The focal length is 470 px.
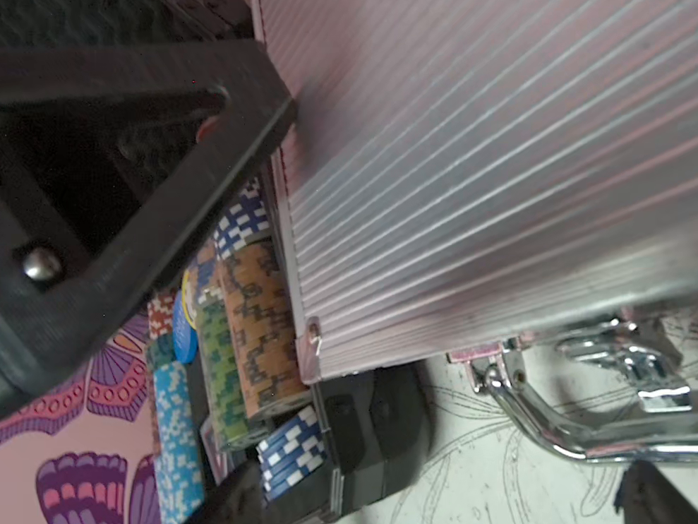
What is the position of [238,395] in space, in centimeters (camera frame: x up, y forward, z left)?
(-6.0, 25.8, 5.2)

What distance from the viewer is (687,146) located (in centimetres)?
5.9

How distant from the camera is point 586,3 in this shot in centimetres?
7.2

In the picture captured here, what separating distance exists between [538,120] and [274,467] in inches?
6.68

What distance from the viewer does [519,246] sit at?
0.286ft

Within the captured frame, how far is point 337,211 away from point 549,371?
8.8cm

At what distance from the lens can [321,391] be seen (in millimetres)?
195

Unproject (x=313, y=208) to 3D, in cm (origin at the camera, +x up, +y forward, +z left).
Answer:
(1.7, 16.5, 1.1)

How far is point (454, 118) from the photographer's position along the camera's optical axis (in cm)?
10.3

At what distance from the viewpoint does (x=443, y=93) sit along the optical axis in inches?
4.14

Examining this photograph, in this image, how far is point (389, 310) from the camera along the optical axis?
0.420 feet

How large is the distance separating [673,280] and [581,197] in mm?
20

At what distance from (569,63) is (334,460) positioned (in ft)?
0.510

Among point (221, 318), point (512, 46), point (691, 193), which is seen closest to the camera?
point (691, 193)

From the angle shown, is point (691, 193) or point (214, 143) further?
point (214, 143)

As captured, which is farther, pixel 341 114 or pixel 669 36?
pixel 341 114

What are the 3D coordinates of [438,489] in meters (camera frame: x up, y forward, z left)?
(-0.094, 0.217, -0.042)

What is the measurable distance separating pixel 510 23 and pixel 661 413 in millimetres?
107

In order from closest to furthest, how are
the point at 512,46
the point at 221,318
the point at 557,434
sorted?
the point at 512,46 → the point at 557,434 → the point at 221,318

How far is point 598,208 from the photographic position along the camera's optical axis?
7.2 centimetres

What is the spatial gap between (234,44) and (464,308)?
81mm

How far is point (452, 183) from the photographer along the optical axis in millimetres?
103

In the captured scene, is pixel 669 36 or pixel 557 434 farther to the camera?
pixel 557 434
